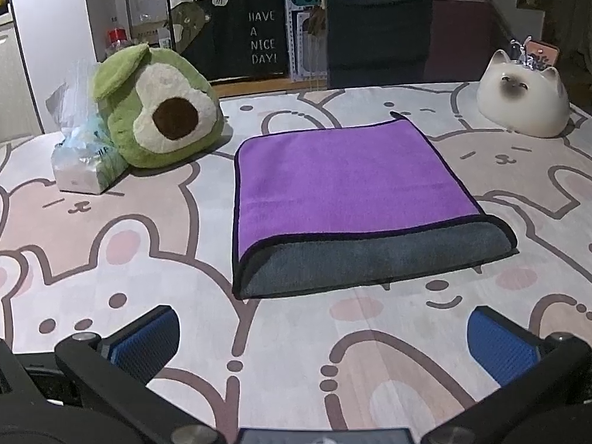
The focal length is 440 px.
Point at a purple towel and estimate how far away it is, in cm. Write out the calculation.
Location: (346, 185)
Endpoints: (232, 223), (466, 188)
Size in the image = sqrt((466 - 232)^2 + (223 - 188)^2) = 237 px
Physical size: about 29.7 cm
Depth = focal length * physical size / size in the image = 440 * 29.7 / 237 = 55.1 cm
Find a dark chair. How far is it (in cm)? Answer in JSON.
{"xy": [377, 37], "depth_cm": 138.4}
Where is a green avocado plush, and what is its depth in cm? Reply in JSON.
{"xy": [158, 107], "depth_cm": 57.6}
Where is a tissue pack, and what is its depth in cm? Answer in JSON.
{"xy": [82, 160], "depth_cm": 53.2}
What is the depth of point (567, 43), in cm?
280.4
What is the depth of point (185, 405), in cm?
31.3
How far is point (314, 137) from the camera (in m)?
0.661
